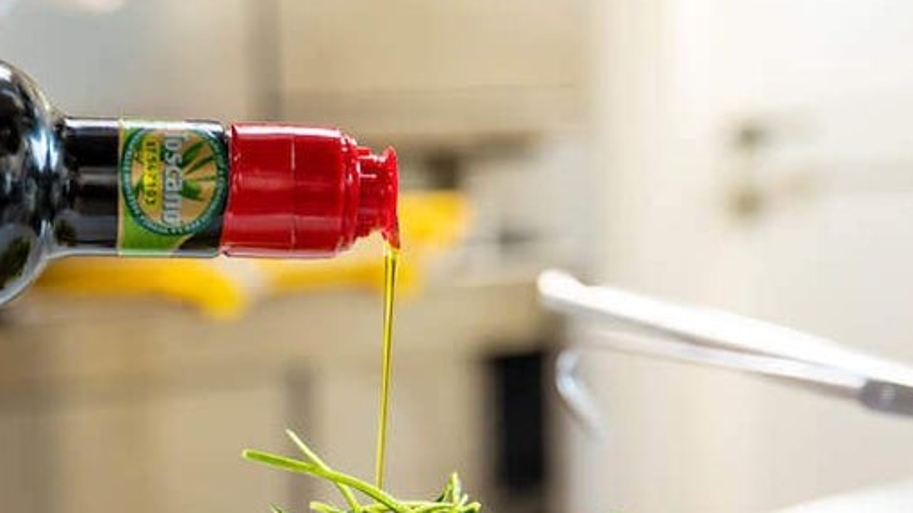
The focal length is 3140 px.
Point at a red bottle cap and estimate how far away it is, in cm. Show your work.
Pixel: (307, 193)
Endpoints: (230, 187), (400, 195)
Size in pixels = √((400 − 230)² + (195 − 187)²) = 170 px
Real size ≈ 4.2 cm
Distance from the camera = focal length × real size / size in pixels = 3140 × 4.2 / 170 = 77.6 cm
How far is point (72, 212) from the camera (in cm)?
80.5
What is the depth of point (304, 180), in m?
0.780
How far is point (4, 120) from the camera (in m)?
0.783
